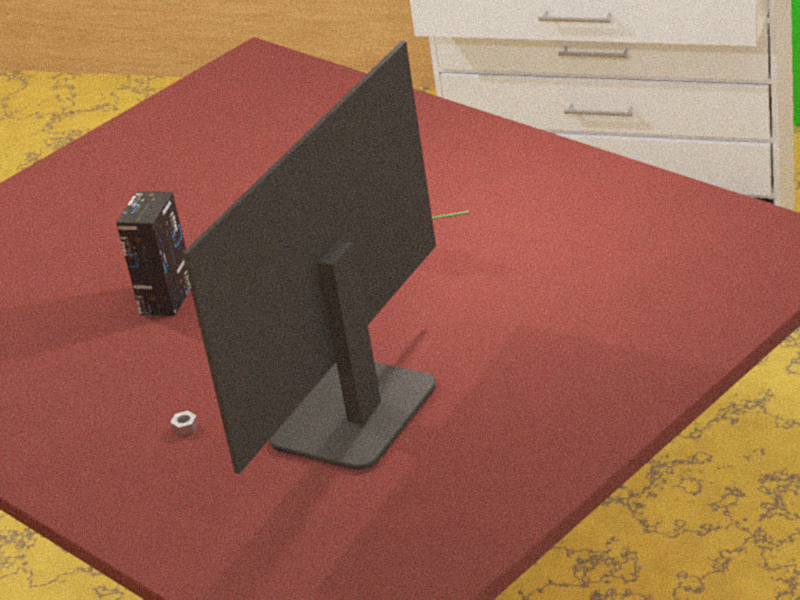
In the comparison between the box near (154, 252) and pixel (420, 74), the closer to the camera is the box near (154, 252).
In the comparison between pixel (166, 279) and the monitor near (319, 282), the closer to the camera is the monitor near (319, 282).
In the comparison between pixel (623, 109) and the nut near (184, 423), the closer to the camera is the nut near (184, 423).
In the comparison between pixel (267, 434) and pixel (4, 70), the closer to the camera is pixel (267, 434).
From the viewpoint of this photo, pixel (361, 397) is 2.62 m away.
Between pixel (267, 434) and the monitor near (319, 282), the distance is 0.22 m.
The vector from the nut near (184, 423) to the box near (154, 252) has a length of 0.32 m.
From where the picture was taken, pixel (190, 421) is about 2.68 m away.
